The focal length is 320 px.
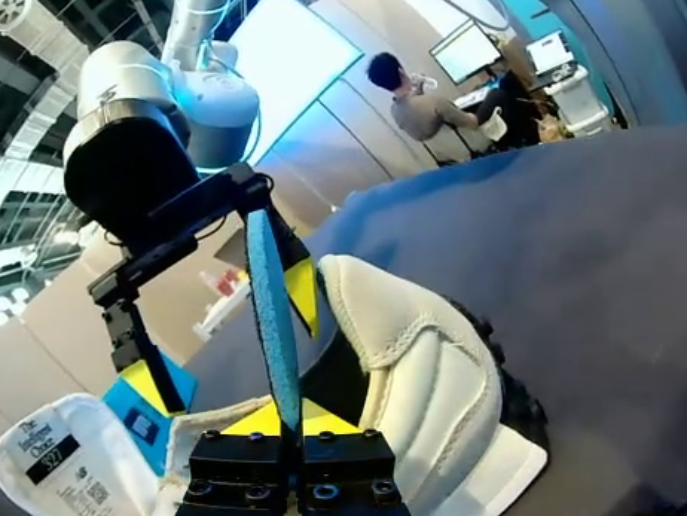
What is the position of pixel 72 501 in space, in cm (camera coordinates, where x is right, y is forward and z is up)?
(-11.8, 6.7, -11.1)

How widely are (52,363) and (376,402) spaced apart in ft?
8.601

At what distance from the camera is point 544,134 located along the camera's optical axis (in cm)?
152.1

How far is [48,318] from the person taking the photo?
158.3 centimetres

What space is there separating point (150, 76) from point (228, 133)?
111 mm

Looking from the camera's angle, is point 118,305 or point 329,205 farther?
point 329,205

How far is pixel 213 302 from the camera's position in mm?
2299

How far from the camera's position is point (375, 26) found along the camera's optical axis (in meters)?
1.990

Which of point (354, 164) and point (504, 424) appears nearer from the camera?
point (504, 424)

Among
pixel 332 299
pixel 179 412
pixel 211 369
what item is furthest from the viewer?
pixel 211 369

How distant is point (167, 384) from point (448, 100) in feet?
6.376

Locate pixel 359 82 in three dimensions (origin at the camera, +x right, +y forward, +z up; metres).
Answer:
(0.147, 1.914, 1.195)

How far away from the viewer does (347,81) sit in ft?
6.166

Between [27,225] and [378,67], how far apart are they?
20.934 feet

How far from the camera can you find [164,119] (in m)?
0.141

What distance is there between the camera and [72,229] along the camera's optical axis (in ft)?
14.202

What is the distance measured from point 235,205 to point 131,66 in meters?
0.187

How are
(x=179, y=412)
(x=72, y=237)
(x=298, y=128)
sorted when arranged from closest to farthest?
(x=179, y=412) → (x=298, y=128) → (x=72, y=237)

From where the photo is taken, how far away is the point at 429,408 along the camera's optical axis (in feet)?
0.287

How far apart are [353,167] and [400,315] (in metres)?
2.150

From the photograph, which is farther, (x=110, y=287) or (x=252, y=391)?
(x=252, y=391)

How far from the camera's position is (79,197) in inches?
4.69

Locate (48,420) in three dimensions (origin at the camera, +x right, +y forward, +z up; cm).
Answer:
(-13.5, 8.2, -7.5)
